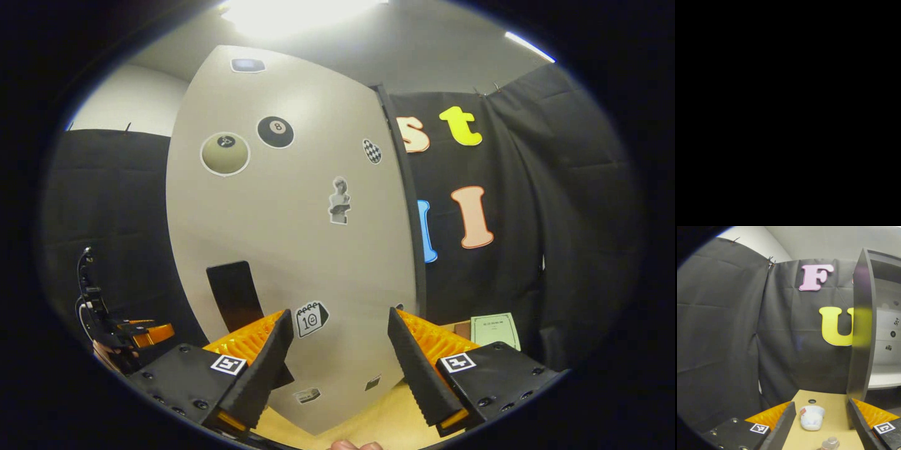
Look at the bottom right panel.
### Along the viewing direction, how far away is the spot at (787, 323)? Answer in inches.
about 36.1 inches

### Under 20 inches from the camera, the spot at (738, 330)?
no

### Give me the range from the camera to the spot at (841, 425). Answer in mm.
about 414 millimeters

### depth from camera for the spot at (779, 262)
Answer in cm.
about 99.3 centimeters

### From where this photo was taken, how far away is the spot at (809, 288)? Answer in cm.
about 87.7 centimeters

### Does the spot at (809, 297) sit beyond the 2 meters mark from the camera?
no

